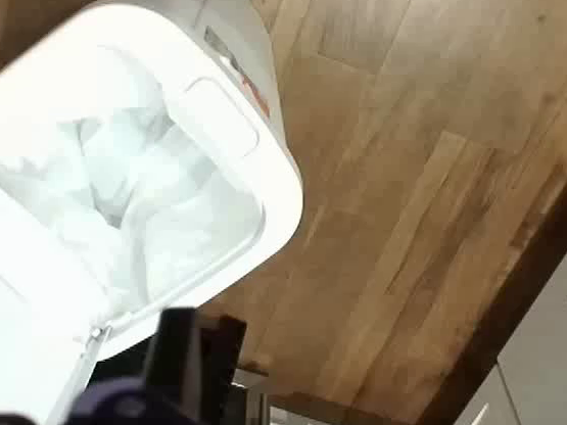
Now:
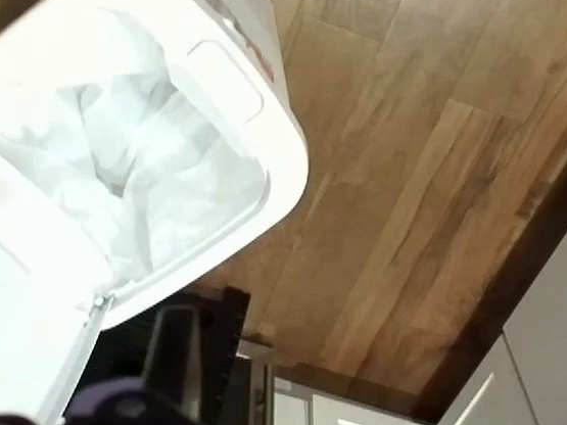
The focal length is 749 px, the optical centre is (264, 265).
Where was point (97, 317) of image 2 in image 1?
[94, 348]
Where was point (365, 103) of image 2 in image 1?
[360, 135]
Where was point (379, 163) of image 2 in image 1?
[374, 194]
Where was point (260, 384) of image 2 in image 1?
[255, 414]
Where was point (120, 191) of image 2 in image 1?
[117, 222]
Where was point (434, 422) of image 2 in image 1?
out of view
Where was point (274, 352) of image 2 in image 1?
[270, 381]
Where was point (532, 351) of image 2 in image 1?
[526, 381]
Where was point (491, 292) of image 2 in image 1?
[486, 321]
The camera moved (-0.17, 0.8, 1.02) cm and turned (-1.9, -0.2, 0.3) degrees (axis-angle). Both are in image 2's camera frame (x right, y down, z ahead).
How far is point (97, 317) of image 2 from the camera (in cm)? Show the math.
Match in image 1: (94, 348)
Lens distortion: small
Corrected for the turn = (94, 348) rotated by (1.9, 0.2, -0.3) degrees = (98, 324)
Disparity in y = 324 − 317 = 7 px, too small to triangulate
Estimated depth ≈ 86.4 cm
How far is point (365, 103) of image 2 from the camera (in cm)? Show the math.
Match in image 1: (360, 135)
Lens distortion: small
Corrected for the turn = (360, 135) rotated by (1.9, 0.2, -0.3) degrees = (363, 109)
Disparity in y = 109 − 103 = 6 px, too small to triangulate
Estimated depth ≈ 129.4 cm
